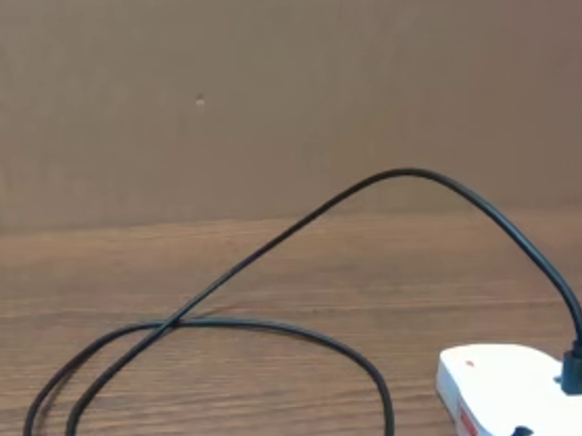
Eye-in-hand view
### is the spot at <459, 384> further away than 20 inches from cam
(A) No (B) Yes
A

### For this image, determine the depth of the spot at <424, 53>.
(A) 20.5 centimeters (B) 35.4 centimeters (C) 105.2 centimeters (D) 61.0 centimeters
D

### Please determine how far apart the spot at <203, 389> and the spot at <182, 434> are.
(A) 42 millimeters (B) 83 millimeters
A

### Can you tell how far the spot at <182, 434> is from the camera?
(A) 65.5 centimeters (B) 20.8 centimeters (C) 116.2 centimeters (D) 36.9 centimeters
D

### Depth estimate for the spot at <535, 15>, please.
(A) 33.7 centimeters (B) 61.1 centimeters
B

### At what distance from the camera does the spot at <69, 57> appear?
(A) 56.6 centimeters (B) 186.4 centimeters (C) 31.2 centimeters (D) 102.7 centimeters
A

